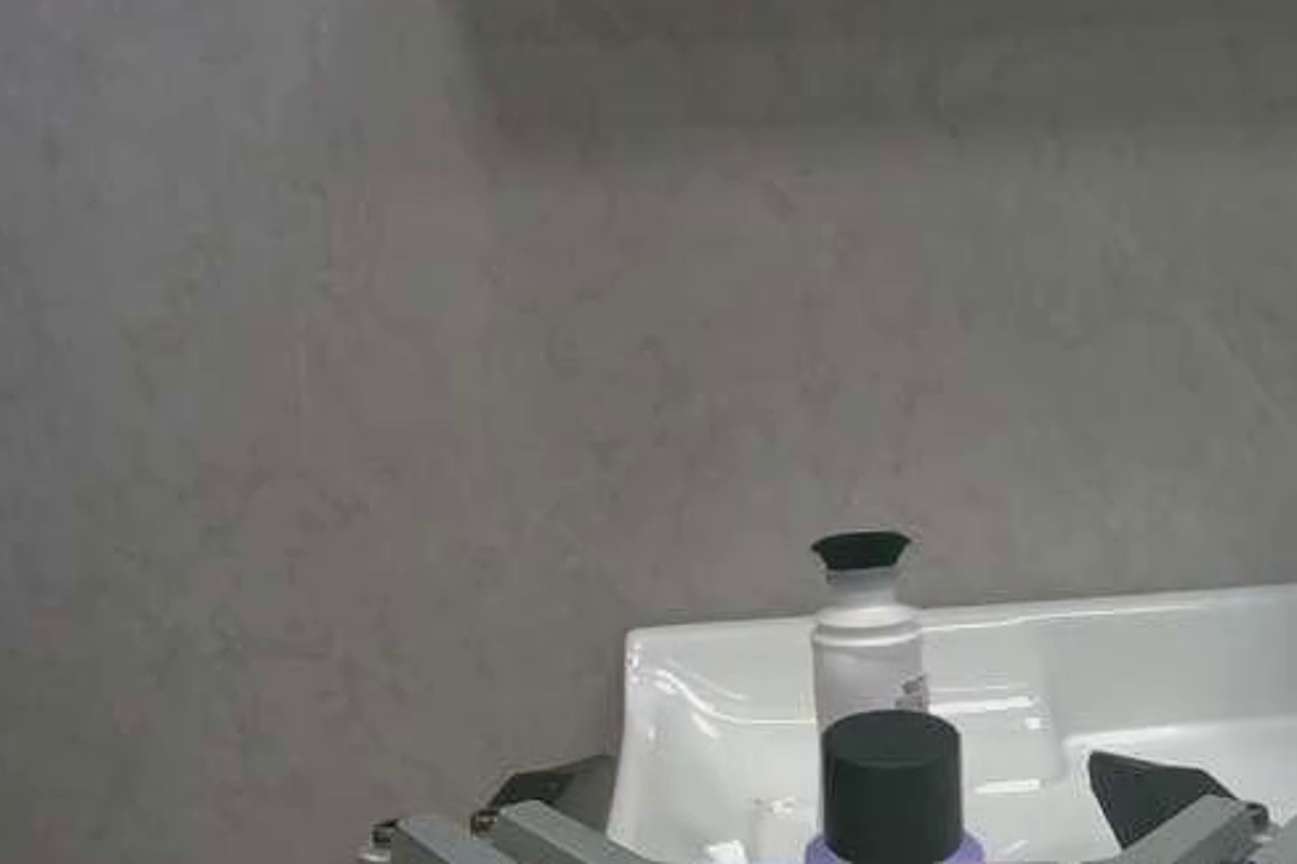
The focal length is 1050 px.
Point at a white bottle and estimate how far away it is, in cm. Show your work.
Position in the image: (867, 642)
Opposite edges: (812, 634), (917, 621)
Apparent size = sqrt((917 - 812)^2 + (634 - 621)^2) = 106 px
Physical size ≈ 3.6 cm
Depth = focal length * physical size / apparent size = 1050 * 3.6 / 106 = 35.7 cm
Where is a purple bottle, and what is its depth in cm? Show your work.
Position in the image: (891, 761)
Opposite edges: (823, 788), (962, 786)
Apparent size = sqrt((962 - 823)^2 + (788 - 786)^2) = 139 px
Physical size ≈ 3.3 cm
Depth = focal length * physical size / apparent size = 1050 * 3.3 / 139 = 24.9 cm
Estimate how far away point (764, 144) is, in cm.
51.0
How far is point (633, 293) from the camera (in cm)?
51.8
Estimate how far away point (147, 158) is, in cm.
48.6
